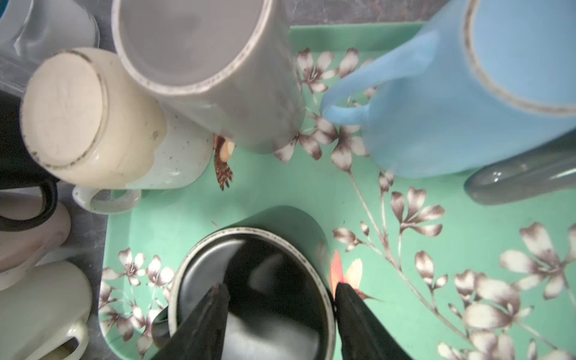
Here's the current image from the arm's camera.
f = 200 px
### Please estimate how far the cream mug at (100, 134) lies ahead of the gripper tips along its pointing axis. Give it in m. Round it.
0.05 meters.

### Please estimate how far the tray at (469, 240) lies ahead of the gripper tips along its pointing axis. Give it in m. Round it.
0.06 meters.

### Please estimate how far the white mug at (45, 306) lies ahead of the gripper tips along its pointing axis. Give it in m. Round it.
0.06 meters.

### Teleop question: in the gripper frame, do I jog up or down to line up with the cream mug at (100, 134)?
Up.

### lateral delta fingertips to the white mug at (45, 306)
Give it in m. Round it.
0.22 meters to the left.

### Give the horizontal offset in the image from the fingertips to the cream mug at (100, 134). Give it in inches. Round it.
4 inches to the left.

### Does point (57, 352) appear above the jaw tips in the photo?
No.

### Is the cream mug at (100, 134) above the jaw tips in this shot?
Yes.

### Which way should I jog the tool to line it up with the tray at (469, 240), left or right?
Right.

